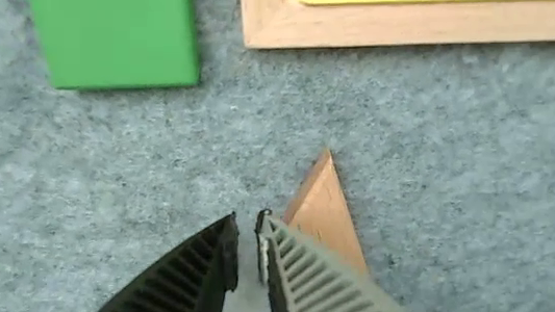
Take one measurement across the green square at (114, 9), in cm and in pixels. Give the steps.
Actual span ~ 3.5 cm
Edge pixels: (33, 15), (190, 4)
Span in pixels = sqrt((190 - 33)**2 + (15 - 4)**2) = 157 px
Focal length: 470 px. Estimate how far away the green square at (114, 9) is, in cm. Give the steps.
Distance from the camera = focal length * actual span / span in pixels = 470 * 3.5 / 157 = 10.5 cm
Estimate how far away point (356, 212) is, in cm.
14.8
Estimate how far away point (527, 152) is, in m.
0.136
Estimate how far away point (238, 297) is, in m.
0.164
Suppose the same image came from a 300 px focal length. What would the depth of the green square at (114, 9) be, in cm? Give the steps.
Distance from the camera = focal length * actual span / span in pixels = 300 * 3.5 / 157 = 6.7 cm
